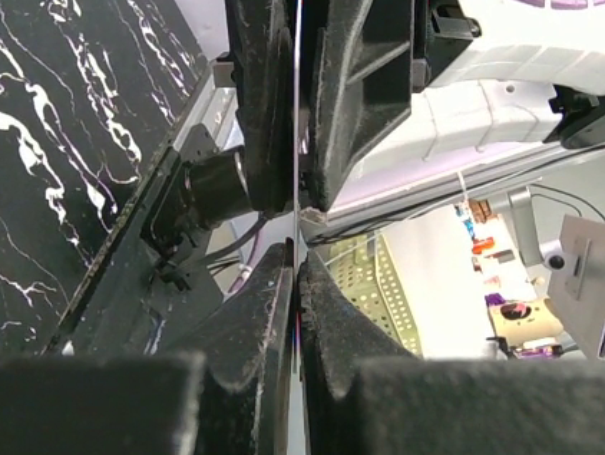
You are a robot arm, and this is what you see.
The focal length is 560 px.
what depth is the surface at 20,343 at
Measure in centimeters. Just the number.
29.5
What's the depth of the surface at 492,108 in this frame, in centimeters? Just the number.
46.7
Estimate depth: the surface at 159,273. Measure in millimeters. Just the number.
443
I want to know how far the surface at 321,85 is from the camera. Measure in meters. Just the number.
0.139
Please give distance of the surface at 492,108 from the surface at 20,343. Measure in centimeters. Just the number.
38.6
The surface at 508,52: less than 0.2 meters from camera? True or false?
False.
